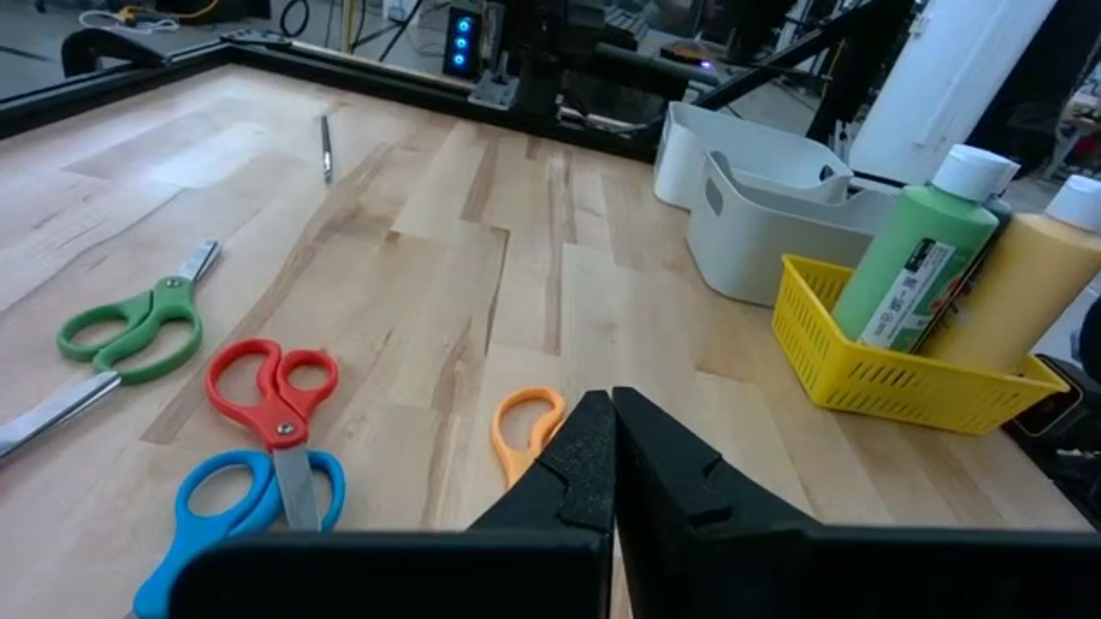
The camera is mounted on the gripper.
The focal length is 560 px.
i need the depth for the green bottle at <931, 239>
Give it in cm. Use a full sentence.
Seen from the camera, the green bottle at <931, 239> lies at a depth of 29.1 cm.
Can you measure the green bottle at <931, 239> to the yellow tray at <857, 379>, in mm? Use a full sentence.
From the green bottle at <931, 239> to the yellow tray at <857, 379> it is 89 mm.
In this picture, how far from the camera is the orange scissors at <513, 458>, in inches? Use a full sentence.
Measured from the camera, the orange scissors at <513, 458> is 9.9 in away.
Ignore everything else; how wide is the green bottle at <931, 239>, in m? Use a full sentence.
To fit around the green bottle at <931, 239>, the fingers should spread 0.048 m.
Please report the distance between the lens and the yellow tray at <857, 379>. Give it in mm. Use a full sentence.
The z-distance from the camera to the yellow tray at <857, 379> is 330 mm.
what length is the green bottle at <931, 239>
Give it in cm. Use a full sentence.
Judging from the image, the green bottle at <931, 239> is about 11.5 cm long.
